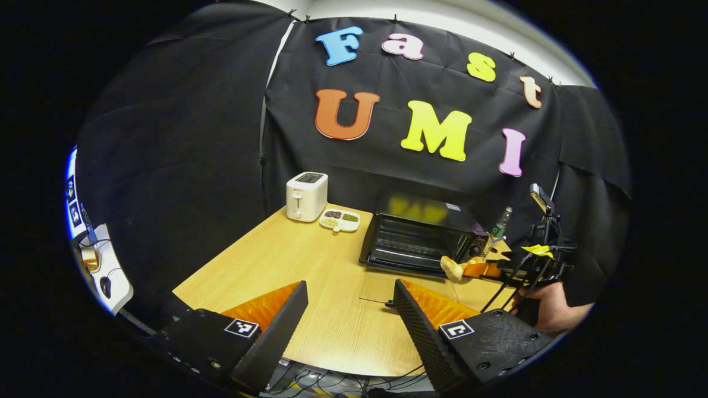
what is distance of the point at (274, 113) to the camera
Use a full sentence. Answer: The estimated depth of the point at (274, 113) from the camera is 0.779 m.
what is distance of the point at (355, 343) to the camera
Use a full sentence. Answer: The estimated depth of the point at (355, 343) from the camera is 0.249 m.
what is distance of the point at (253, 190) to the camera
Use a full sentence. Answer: The estimated depth of the point at (253, 190) from the camera is 0.886 m.
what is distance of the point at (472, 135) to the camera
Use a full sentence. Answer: The estimated depth of the point at (472, 135) from the camera is 0.719 m.
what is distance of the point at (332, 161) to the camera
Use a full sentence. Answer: The estimated depth of the point at (332, 161) from the camera is 0.831 m.
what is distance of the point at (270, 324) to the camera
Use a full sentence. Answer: The estimated depth of the point at (270, 324) from the camera is 0.074 m.
